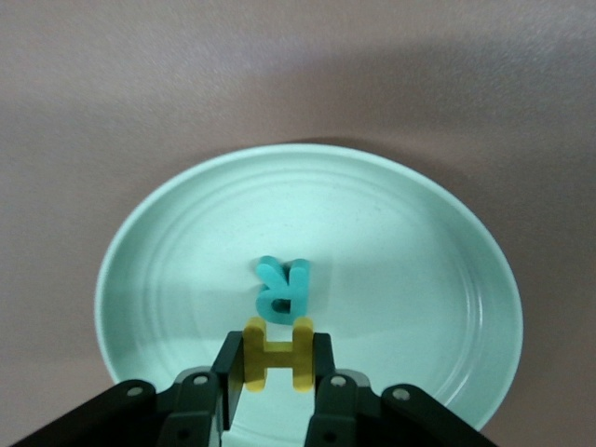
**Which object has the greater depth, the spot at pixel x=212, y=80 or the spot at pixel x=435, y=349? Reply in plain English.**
The more distant is the spot at pixel x=435, y=349.

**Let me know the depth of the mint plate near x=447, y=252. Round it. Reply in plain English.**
The depth is 7 in.

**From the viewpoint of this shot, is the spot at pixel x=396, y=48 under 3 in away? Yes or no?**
no

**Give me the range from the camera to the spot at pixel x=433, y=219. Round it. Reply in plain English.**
The camera is 6 in from the spot at pixel x=433, y=219.

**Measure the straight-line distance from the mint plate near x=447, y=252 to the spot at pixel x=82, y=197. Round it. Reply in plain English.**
I'd say 7 in.

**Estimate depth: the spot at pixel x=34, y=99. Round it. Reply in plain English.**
6 in, roughly.

